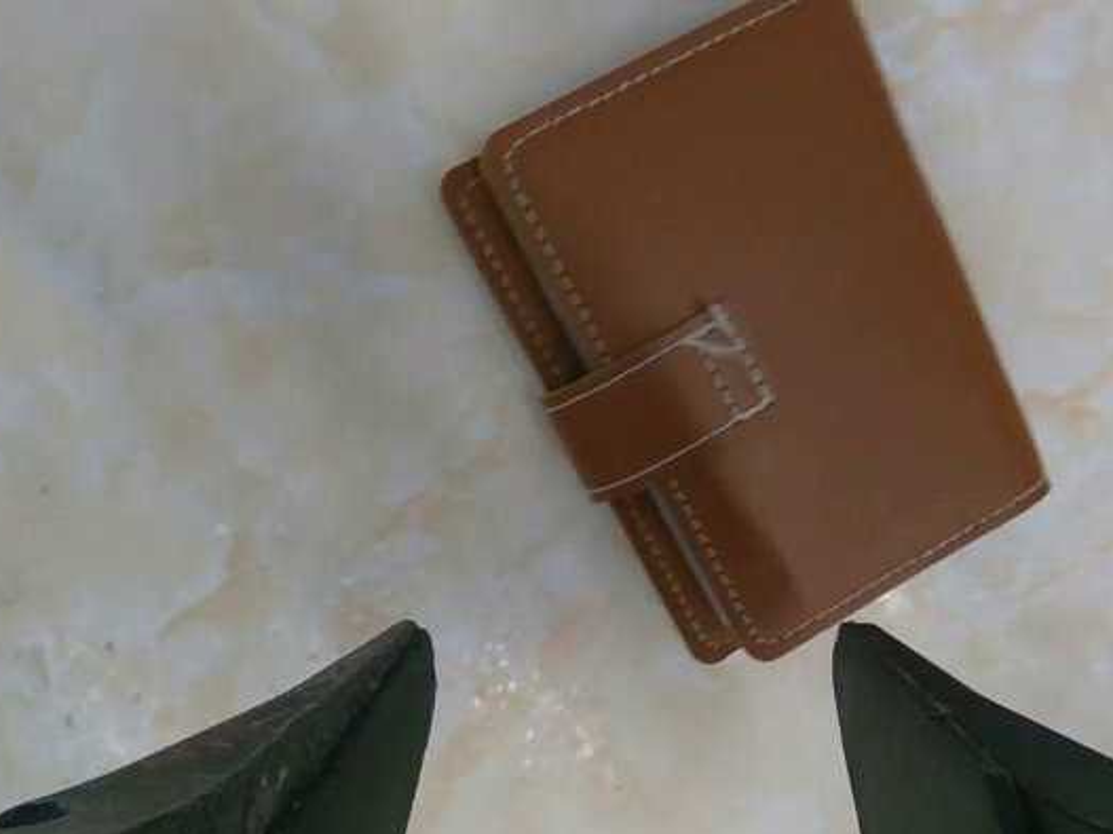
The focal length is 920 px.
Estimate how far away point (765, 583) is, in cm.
16.9
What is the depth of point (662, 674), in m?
0.194
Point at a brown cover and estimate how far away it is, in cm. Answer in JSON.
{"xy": [695, 212], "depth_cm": 15.4}
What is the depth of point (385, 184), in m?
0.164
